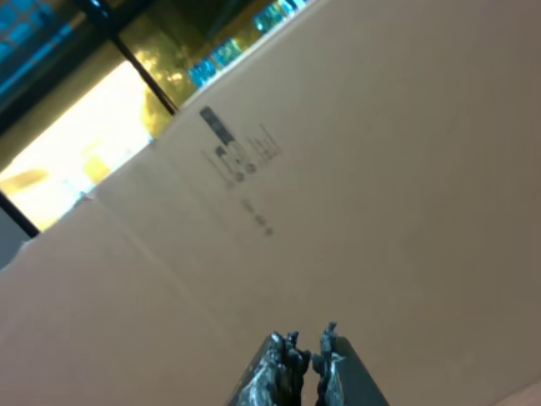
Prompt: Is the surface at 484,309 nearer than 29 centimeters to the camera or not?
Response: No.

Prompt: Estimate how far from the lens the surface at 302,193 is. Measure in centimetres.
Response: 66.1

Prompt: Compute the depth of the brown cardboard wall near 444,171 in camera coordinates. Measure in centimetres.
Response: 61.8

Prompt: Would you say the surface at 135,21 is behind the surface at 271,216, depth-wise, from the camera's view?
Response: Yes.

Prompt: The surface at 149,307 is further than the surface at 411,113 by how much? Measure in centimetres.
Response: 15.0

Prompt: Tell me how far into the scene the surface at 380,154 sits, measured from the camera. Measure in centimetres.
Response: 62.5

